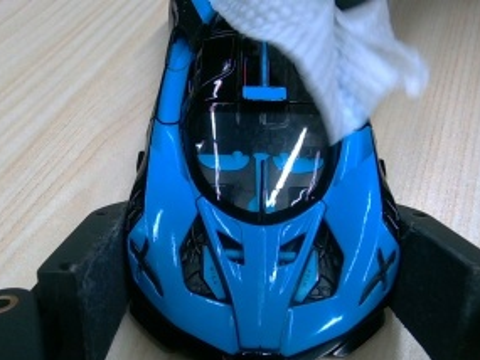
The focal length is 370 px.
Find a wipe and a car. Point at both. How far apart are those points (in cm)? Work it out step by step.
Wipe: at (354, 63), depth ~ 10.2 cm
Car: at (260, 231), depth ~ 8.2 cm
Offset across the image ~ 5.4 cm
Depth offset = 10.2 - 8.2 = 2.0 cm
Straight-line distance = sqrt(offset across the image**2 + depth offset**2) = sqrt(5.4**2 + 2.0**2) = 5.8 cm
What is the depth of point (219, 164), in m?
0.089
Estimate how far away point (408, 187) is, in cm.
12.2
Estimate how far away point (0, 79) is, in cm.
15.3
